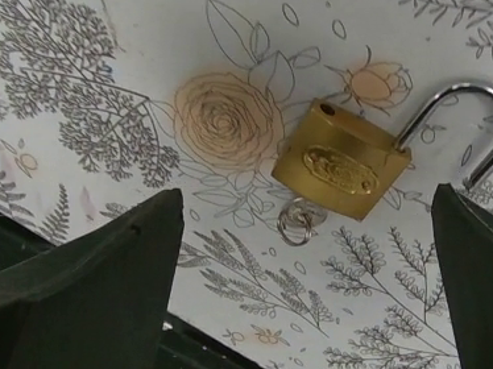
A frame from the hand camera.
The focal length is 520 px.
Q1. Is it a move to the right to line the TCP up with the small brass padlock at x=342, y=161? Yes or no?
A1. Yes

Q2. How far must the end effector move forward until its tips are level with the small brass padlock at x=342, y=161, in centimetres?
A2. 1.9cm

